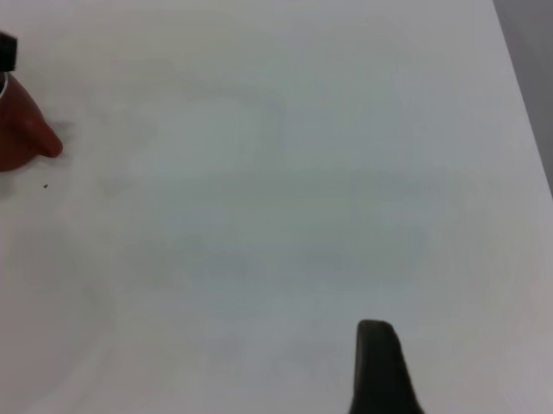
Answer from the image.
When you look at this photo, can you tell me which of the two, pixel (x=372, y=220) or pixel (x=310, y=371), is positioned farther away from the camera that took it? Answer in JSON.
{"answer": "pixel (x=372, y=220)"}
Depth check: which is nearer the camera, pixel (x=164, y=17) or pixel (x=552, y=290)? Answer in JSON.
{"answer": "pixel (x=552, y=290)"}
Can you tell how far the point at (x=20, y=137) is from the camera, in cm? Answer in JSON.
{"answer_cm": 51.2}
pixel (x=212, y=62) further from lens than pixel (x=289, y=330)
Answer in JSON.
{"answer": true}
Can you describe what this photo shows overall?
The photo looks down on a mostly empty, pale surface with soft reflections on it. Part of a reddish-brown object with a dark piece above it shows at the left edge, and a black gripper finger rises from the bottom edge. A grey strip lies beyond the surface at the upper right.
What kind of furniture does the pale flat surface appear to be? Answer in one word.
Table
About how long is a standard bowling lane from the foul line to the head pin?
It is 60 feet, or about 18.3 metres, long.
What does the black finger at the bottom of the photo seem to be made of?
It seems to be made of black plastic or rubber.
